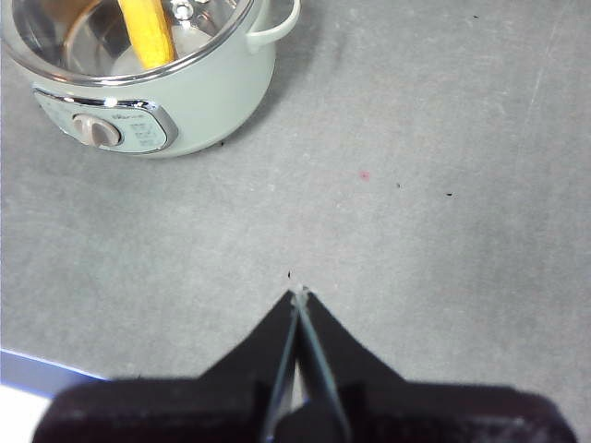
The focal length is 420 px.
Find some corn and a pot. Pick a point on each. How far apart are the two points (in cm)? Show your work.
Corn: pixel (147, 32), depth ~ 40.5 cm
Pot: pixel (185, 101), depth ~ 35.5 cm
Difference in the image plane ~ 9.5 cm
Depth difference = 40.5 - 35.5 = 5.0 cm
Straight-line distance = sqrt(difference in the image plane**2 + depth difference**2) = sqrt(9.5**2 + 5.0**2) = 10.7 cm
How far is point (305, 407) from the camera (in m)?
0.09
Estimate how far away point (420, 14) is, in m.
0.52
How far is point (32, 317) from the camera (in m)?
0.39
